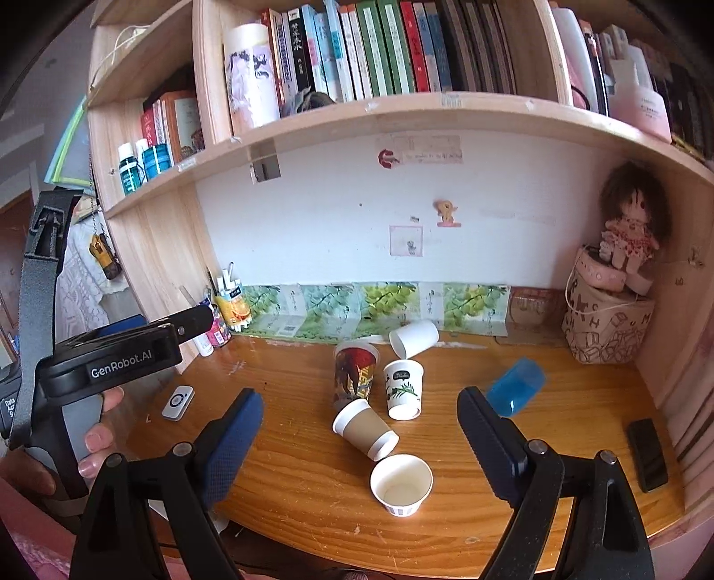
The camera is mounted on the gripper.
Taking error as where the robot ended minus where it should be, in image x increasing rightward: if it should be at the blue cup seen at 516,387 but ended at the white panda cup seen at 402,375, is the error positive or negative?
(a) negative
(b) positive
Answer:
a
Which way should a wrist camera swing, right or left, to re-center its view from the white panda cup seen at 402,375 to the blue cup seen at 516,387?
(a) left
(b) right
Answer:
b
